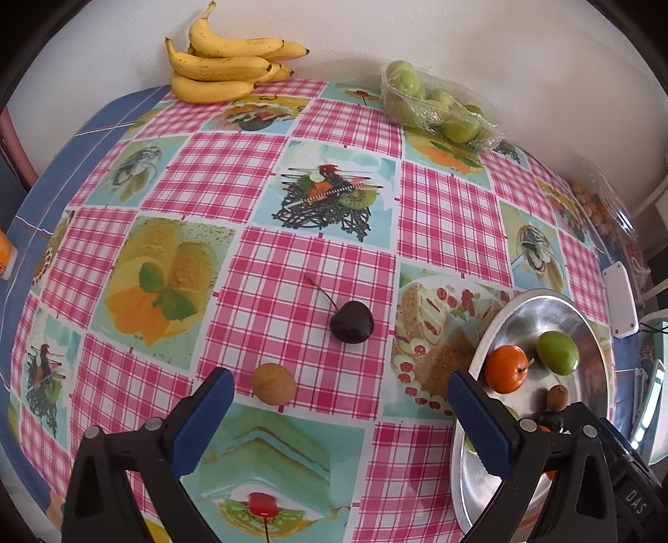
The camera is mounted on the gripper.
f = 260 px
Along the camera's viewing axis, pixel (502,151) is 0.310m out.
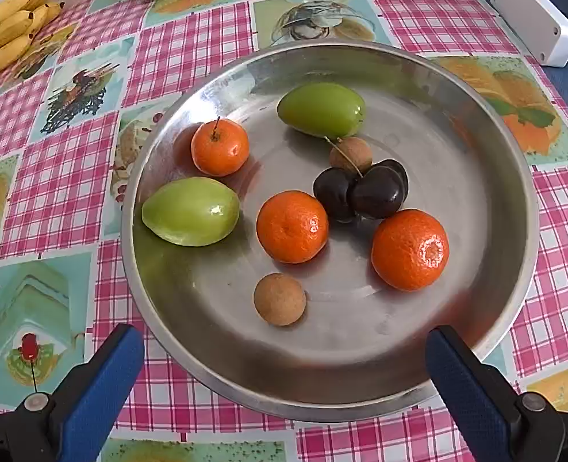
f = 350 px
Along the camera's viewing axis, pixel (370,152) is 0.199m out.
